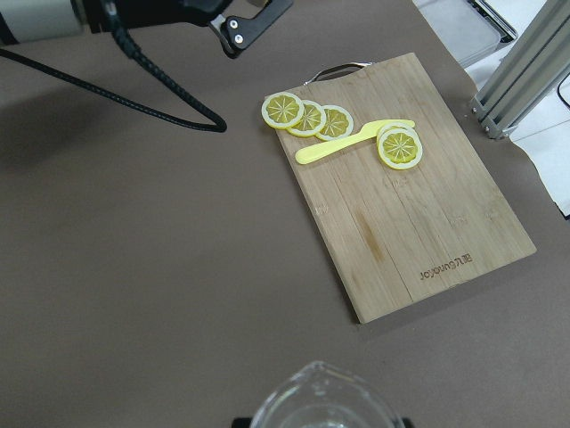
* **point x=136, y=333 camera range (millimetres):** 467
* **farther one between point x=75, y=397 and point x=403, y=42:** point x=403, y=42
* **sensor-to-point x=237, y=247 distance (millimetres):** 509
